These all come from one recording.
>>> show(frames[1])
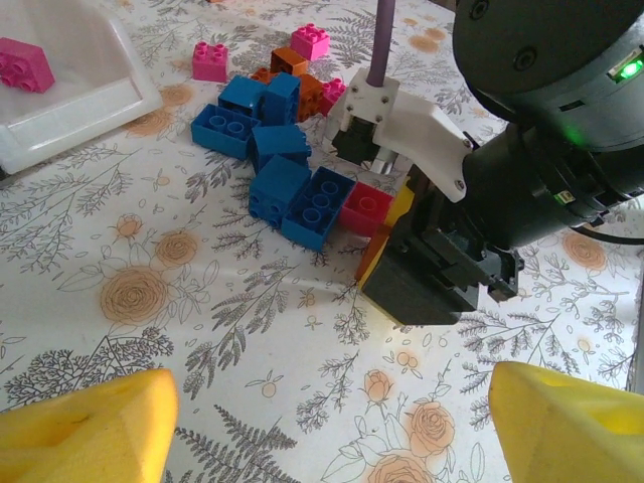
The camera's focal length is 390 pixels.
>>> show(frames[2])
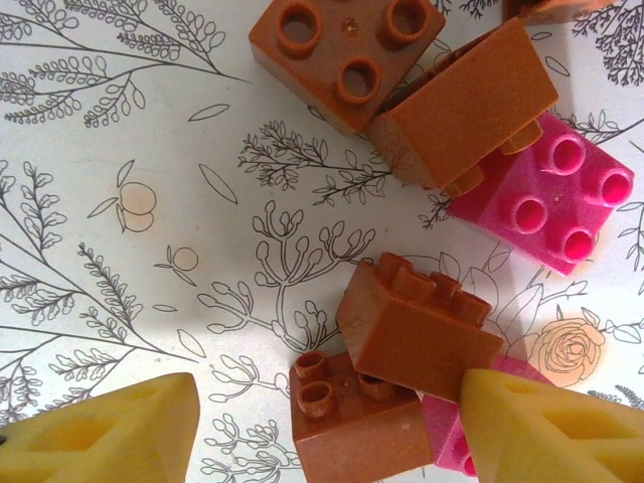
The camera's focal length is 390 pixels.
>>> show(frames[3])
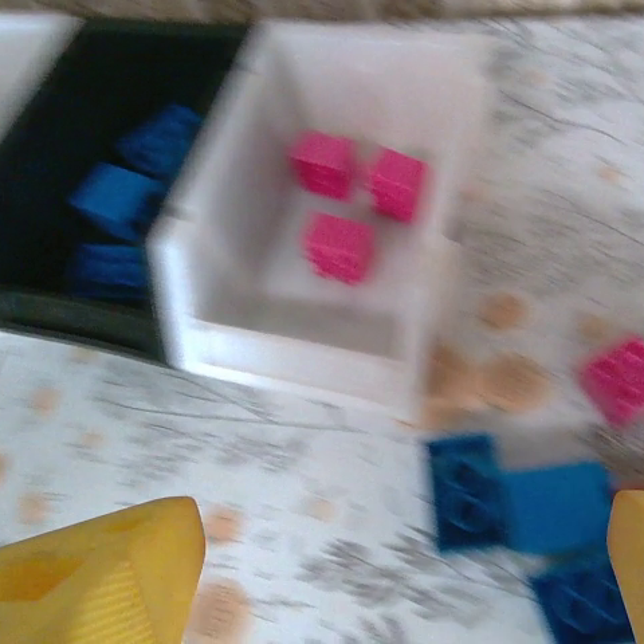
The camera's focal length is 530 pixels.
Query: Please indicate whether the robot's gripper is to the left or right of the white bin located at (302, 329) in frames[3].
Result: right
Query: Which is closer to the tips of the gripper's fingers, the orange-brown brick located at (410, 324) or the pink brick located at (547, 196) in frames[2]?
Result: the orange-brown brick
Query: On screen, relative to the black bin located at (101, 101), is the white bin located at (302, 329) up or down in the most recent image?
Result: down
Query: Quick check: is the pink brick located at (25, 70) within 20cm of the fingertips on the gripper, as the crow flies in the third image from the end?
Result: no
